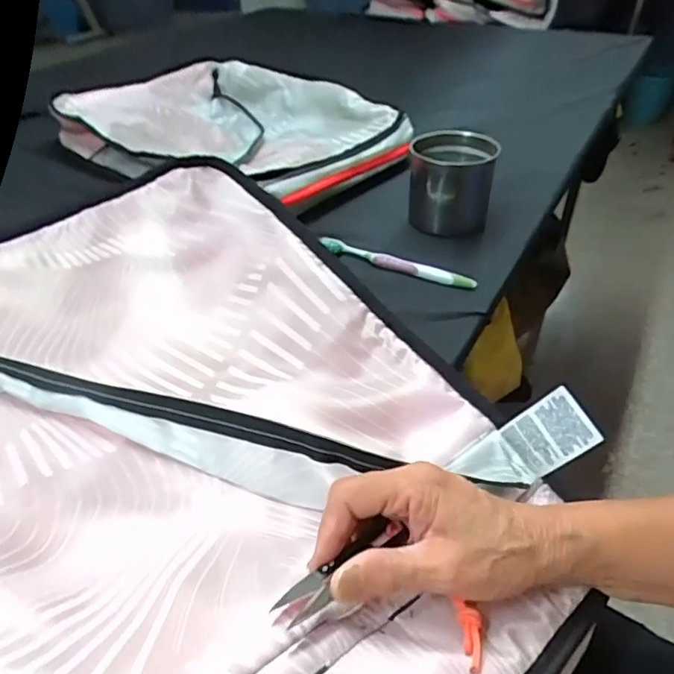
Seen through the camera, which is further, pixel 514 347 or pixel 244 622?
pixel 514 347

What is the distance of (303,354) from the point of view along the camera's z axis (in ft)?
1.413

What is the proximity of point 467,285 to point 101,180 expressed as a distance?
22.51 inches

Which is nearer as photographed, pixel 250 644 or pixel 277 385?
pixel 250 644

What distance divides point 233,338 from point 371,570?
9.04 inches

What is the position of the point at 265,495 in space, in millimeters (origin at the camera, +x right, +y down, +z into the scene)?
(-46, 101, 355)

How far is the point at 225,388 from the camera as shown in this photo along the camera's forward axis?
1.363ft

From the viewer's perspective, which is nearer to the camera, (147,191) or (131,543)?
(131,543)

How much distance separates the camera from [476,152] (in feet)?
2.247

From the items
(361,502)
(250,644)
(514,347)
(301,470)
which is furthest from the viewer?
(514,347)

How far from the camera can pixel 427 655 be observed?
273 millimetres

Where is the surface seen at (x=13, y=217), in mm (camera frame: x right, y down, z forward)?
(-503, -186, 862)

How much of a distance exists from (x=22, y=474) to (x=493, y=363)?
661 mm

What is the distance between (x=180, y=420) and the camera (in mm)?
374

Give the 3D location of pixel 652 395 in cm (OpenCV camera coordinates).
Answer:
(84.1, 15.6, 148.0)

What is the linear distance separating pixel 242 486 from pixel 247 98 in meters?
0.806

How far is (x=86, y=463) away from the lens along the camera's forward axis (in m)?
0.359

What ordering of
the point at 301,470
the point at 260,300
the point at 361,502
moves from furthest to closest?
the point at 260,300, the point at 301,470, the point at 361,502

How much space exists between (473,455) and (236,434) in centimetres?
16.1

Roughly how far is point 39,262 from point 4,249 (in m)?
0.030

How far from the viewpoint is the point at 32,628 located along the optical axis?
9.87 inches

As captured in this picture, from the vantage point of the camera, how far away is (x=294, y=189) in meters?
0.694

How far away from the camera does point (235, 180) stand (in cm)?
50.3
